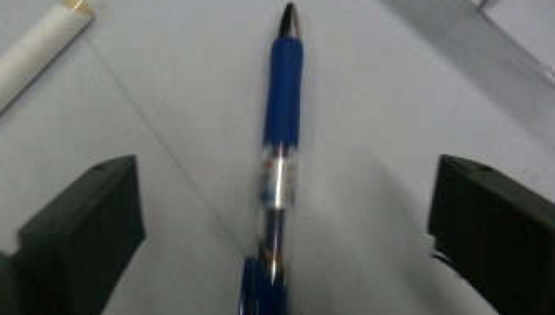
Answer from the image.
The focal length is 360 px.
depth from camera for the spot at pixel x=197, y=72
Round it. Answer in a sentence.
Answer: The spot at pixel x=197, y=72 has a depth from the camera of 13 centimeters.
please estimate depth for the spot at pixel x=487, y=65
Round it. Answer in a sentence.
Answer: The z-distance from the camera to the spot at pixel x=487, y=65 is 13 centimeters.
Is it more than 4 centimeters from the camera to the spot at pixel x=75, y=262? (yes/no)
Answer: yes
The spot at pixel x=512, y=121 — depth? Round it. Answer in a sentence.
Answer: From the viewpoint of this photo, the spot at pixel x=512, y=121 is 12 centimeters away.
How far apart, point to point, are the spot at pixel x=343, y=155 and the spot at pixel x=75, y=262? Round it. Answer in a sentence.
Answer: A straight line from the spot at pixel x=343, y=155 to the spot at pixel x=75, y=262 would be 9 centimeters long.
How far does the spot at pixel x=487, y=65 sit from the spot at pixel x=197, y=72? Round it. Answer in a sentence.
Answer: Taking depth into account, the spot at pixel x=197, y=72 and the spot at pixel x=487, y=65 are 10 centimeters apart.
